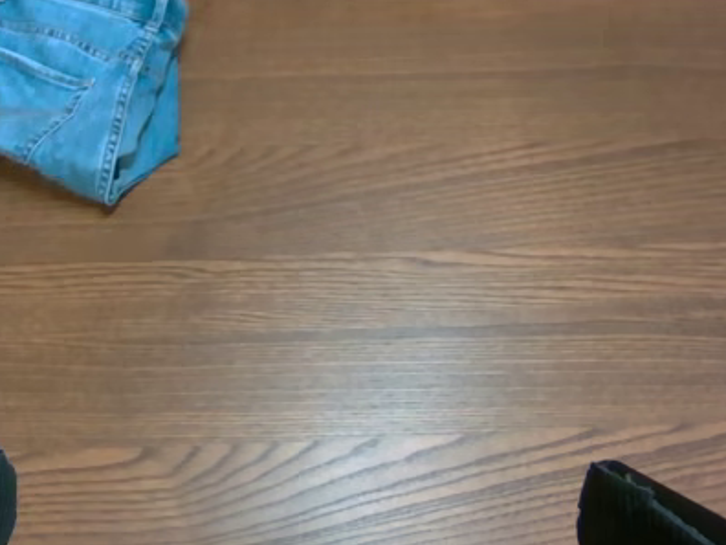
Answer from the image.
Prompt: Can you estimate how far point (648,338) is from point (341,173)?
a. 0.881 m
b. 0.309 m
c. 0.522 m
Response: b. 0.309 m

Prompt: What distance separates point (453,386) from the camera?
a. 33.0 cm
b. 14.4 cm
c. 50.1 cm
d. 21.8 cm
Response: c. 50.1 cm

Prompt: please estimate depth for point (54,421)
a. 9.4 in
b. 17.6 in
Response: b. 17.6 in

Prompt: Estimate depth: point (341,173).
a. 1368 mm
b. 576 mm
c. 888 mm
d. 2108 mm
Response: b. 576 mm

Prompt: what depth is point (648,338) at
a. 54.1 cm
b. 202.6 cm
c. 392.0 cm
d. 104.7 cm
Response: a. 54.1 cm

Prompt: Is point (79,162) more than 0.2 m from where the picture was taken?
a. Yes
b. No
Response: a. Yes

